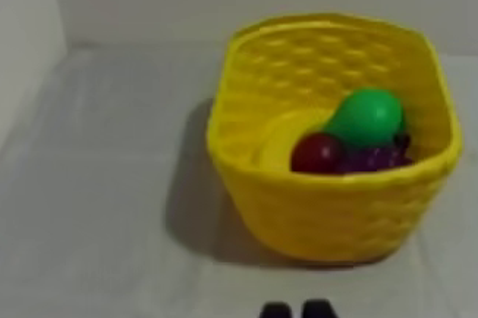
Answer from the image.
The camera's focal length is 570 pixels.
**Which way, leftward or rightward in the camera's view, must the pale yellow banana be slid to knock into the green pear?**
rightward

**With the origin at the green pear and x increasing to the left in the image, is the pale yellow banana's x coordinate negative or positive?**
positive

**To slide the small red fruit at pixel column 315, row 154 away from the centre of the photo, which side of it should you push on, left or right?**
left

